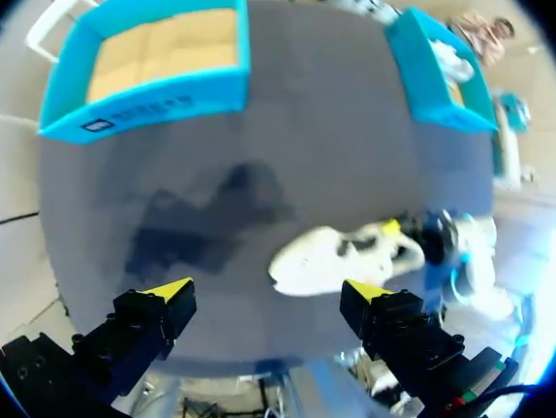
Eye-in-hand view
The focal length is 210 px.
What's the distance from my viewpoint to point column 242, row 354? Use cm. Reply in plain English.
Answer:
Estimated at 40.0 centimeters.
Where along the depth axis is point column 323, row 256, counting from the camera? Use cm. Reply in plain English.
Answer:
About 32.4 centimeters from the camera.
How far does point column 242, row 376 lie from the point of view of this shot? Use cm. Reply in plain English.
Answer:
Roughly 41.3 centimeters.
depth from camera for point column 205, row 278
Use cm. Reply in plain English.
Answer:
The camera is 36.1 centimeters from point column 205, row 278.
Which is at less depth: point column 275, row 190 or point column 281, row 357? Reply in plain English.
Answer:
Point column 275, row 190, by the look of it.
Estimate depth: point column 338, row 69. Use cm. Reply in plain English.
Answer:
It's about 35.3 centimeters away.
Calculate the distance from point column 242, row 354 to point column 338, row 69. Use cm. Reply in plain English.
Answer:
Approximately 68.7 centimeters.
